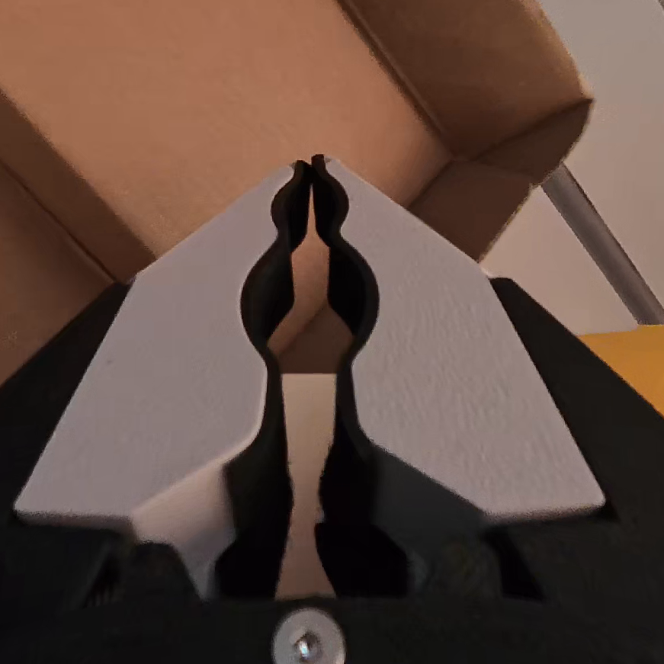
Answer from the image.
How far apart are point (x=514, y=156) and the open box at (x=140, y=44) in real space, point to point? (Unit: cm) Number only.

11.9

From the camera, how far is the open box at (x=140, y=44)? (Unit: cm) Number only.

15.8

How much farther into the scene does point (x=608, y=89) lie than point (x=514, y=156)? (Unit: cm) Number only.

15.7

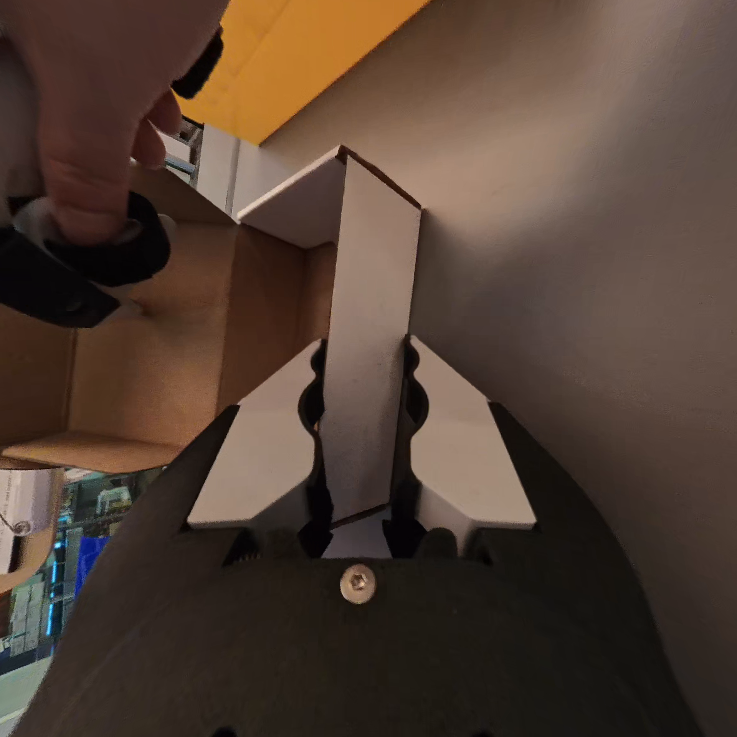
How far apart are the grey table at (x=578, y=279) and point (x=106, y=119) in real space, point to point? (Unit: cm) Number only.

14.7

From the camera, how far is point (x=421, y=716)? (Unit: cm) Number only.

3.8

How much farther into the scene does point (x=544, y=102) lie than point (x=462, y=475)? (Unit: cm) Number only.

4.6

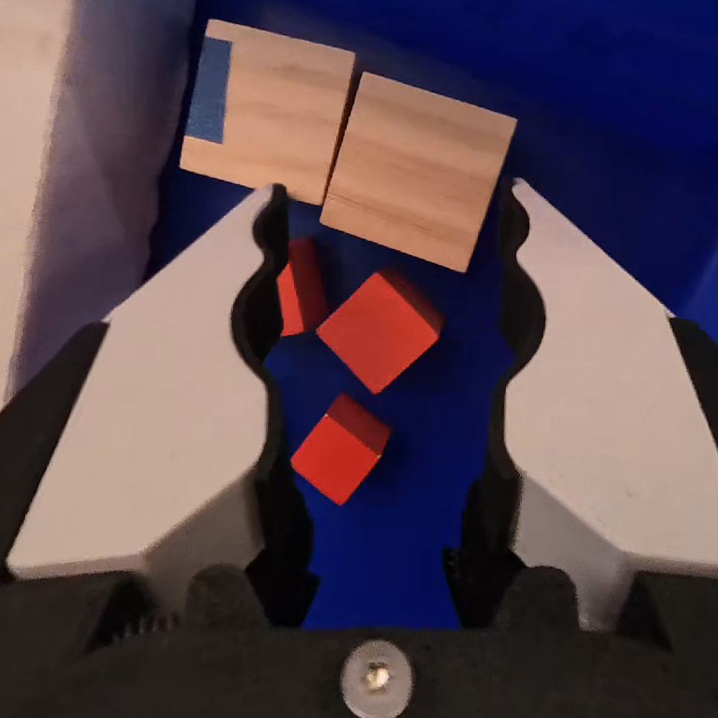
How far apart are point (x=110, y=518) and point (x=614, y=532) in real space, point to point? (Unit: cm) Number only.

5.3

From the camera, how far is point (x=228, y=39)? (Unit: cm) Number only.

14.4

How much farther into the scene does point (x=382, y=11) lie than point (x=614, y=532)? (Unit: cm) Number only.

7.9

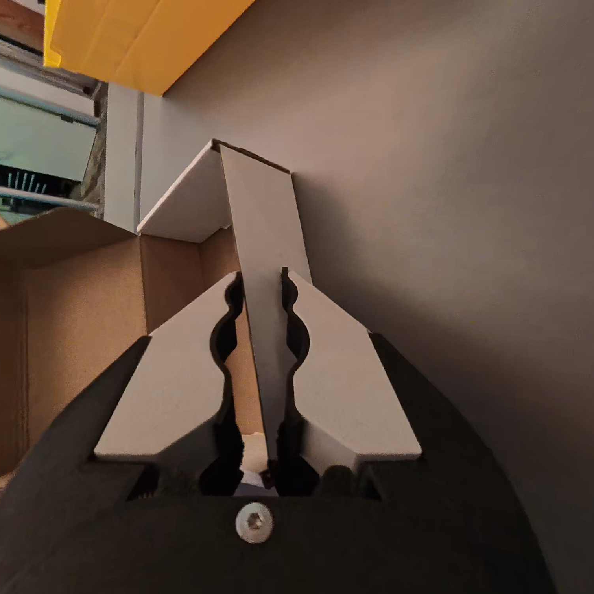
How far apart are point (x=516, y=71) and the grey desk at (x=460, y=169) in real space, point to point? (Unit: cm) Number only.

3.2

From the camera, how far is the grey desk at (x=460, y=169)? (Unit: cm) Number only.

12.6

